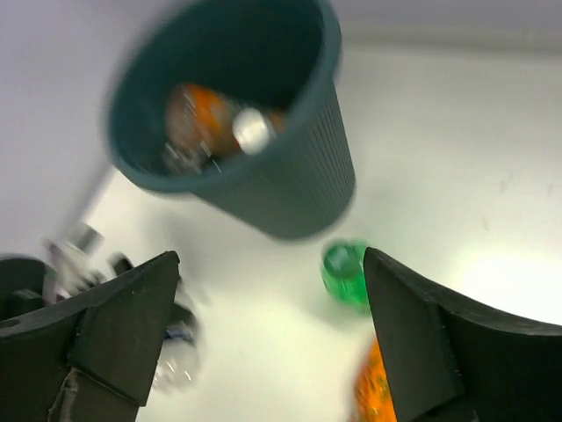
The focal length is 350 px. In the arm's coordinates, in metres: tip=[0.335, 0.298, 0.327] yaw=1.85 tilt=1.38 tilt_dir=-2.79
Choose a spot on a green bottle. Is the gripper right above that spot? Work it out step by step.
Green bottle: at (342, 261)
Spot straight below the gripper: (377, 342)
Error right in the image ≈ 0.004 m
Error up in the image ≈ 0.043 m
Image right, in the arm's axes = (cos(yaw), sin(yaw)) = (cos(1.85), sin(1.85)) = (-0.276, 0.961)
Image up, in the arm's axes = (-sin(yaw), cos(yaw)) = (-0.961, -0.276)
Move = error right × image right + error up × image up = 0.004 × (-0.276, 0.961) + 0.043 × (-0.961, -0.276) = (-0.042, -0.008) m
New position = tip + move = (0.335, 0.298) + (-0.042, -0.008) = (0.293, 0.290) m
Distance to move = √((-0.042)² + (-0.008)²) = 0.043 m
Lined up (within 0.02 m)? 0.043 ≥ 0.02, so no
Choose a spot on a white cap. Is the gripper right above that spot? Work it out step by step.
White cap: at (252, 129)
Spot straight below the gripper: (377, 342)
Error right in the image ≈ -0.061 m
Error up in the image ≈ 0.168 m
Image right, in the arm's axes = (cos(yaw), sin(yaw)) = (cos(1.85), sin(1.85)) = (-0.276, 0.961)
Image up, in the arm's axes = (-sin(yaw), cos(yaw)) = (-0.961, -0.276)
Move = error right × image right + error up × image up = -0.061 × (-0.276, 0.961) + 0.168 × (-0.961, -0.276) = (-0.145, -0.105) m
New position = tip + move = (0.335, 0.298) + (-0.145, -0.105) = (0.190, 0.193) m
Distance to move = √((-0.145)² + (-0.105)²) = 0.179 m
Lined up (within 0.02 m)? 0.179 ≥ 0.02, so no
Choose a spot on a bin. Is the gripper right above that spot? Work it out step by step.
Bin: at (268, 53)
Spot straight below the gripper: (377, 342)
Error right in the image ≈ -0.052 m
Error up in the image ≈ 0.289 m
Image right, in the arm's axes = (cos(yaw), sin(yaw)) = (cos(1.85), sin(1.85)) = (-0.276, 0.961)
Image up, in the arm's axes = (-sin(yaw), cos(yaw)) = (-0.961, -0.276)
Move = error right × image right + error up × image up = -0.052 × (-0.276, 0.961) + 0.289 × (-0.961, -0.276) = (-0.263, -0.130) m
New position = tip + move = (0.335, 0.298) + (-0.263, -0.130) = (0.072, 0.168) m
Distance to move = √((-0.263)² + (-0.130)²) = 0.293 m
Lined up (within 0.02 m)? 0.293 ≥ 0.02, so no
